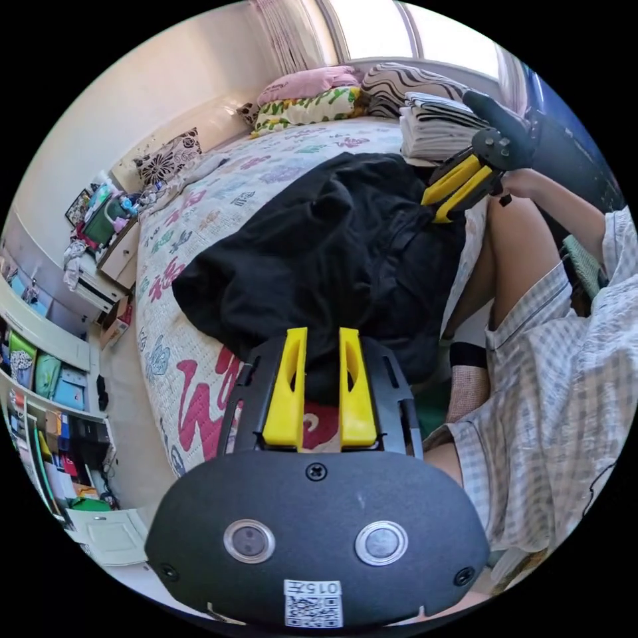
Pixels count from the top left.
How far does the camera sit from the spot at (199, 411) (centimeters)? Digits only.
16.6
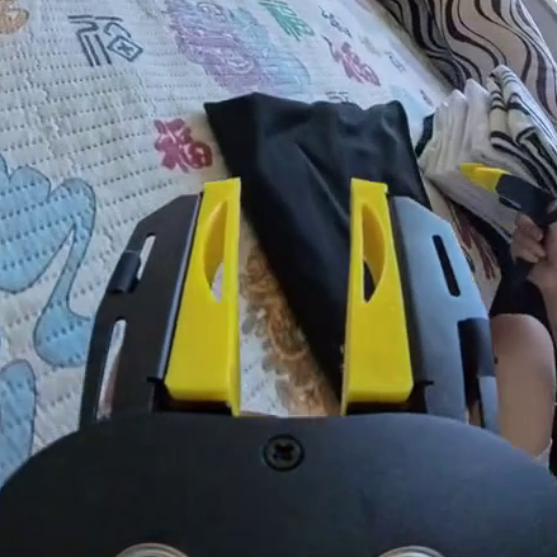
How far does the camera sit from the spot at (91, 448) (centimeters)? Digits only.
5.5
